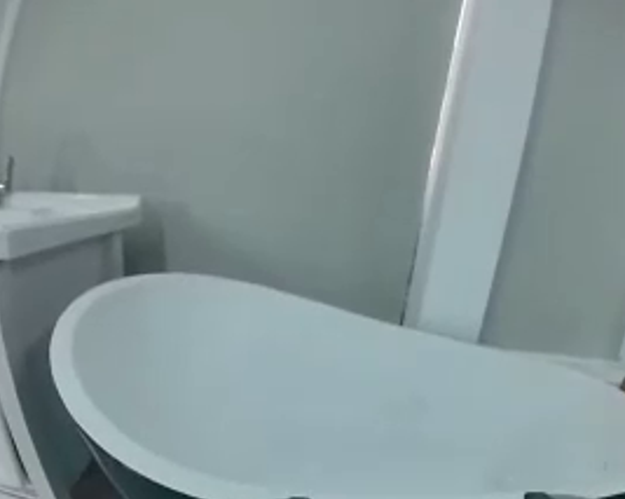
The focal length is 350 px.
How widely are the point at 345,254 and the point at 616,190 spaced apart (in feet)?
3.414

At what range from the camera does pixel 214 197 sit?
3.671 ft

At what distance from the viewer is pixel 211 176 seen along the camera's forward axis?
43.71 inches

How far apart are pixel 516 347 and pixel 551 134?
792 millimetres

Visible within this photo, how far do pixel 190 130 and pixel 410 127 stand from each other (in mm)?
651

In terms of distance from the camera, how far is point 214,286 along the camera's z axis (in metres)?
0.886

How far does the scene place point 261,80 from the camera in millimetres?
1064

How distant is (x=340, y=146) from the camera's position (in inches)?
42.15

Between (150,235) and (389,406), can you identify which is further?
(150,235)

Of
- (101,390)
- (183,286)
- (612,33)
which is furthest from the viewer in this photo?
(612,33)

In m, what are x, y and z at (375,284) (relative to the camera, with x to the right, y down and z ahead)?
(0.197, 0.109, 1.112)

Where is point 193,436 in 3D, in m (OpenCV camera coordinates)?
(-0.252, 0.351, 0.645)

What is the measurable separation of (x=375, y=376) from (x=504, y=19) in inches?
43.35

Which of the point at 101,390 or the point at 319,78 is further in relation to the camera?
the point at 319,78

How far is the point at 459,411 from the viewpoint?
2.854ft

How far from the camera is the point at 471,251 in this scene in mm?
947

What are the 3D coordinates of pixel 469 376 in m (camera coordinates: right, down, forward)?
(0.436, 0.355, 0.885)

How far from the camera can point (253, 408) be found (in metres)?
0.796

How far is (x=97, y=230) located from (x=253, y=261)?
459 mm

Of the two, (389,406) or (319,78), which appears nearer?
(389,406)

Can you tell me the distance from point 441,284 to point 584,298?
26.55 inches

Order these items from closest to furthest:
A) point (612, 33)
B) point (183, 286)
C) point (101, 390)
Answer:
point (101, 390)
point (183, 286)
point (612, 33)

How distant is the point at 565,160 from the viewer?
1027 mm
